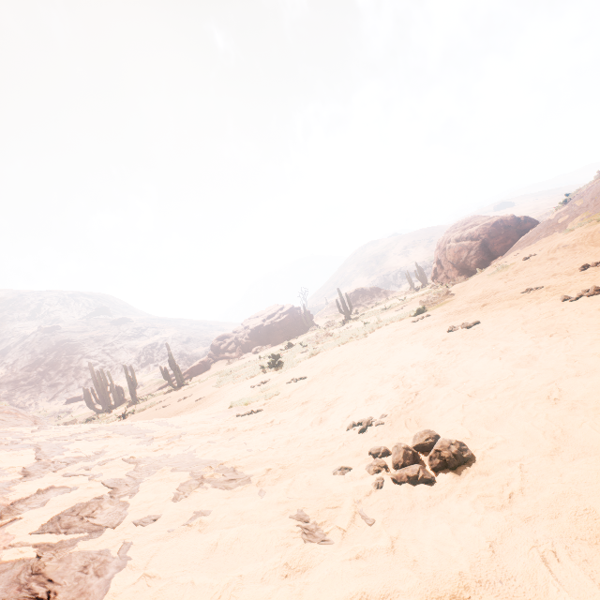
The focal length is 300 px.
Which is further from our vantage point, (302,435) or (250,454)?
(302,435)

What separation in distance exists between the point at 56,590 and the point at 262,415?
13.5ft

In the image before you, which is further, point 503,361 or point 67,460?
point 503,361

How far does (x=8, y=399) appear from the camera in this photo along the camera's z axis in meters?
51.8

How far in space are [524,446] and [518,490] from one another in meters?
0.55

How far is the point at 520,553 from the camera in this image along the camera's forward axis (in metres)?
1.13

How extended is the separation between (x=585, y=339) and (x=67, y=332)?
88.7m

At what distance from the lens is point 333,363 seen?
849 cm

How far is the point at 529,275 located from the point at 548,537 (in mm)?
10193

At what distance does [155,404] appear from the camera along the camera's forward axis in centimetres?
1677

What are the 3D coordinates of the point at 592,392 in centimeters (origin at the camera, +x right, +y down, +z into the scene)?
(236, 74, 241)

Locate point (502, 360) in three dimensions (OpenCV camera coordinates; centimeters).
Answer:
(260, 78, 386)

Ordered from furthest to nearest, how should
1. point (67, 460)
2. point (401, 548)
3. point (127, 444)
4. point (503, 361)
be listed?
point (503, 361) > point (127, 444) > point (67, 460) > point (401, 548)

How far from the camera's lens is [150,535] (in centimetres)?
143

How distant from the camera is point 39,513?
5.28ft

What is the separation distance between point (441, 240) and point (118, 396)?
34.8 m

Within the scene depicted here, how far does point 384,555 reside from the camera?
3.88ft

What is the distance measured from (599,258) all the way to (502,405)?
7664mm

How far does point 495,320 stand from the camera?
6.00 metres

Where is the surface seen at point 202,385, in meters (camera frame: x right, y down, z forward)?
(-5.76, 5.09, 17.81)

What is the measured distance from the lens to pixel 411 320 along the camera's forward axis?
435 inches

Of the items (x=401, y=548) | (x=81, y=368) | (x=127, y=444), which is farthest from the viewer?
(x=81, y=368)

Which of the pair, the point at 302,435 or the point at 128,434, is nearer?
the point at 302,435
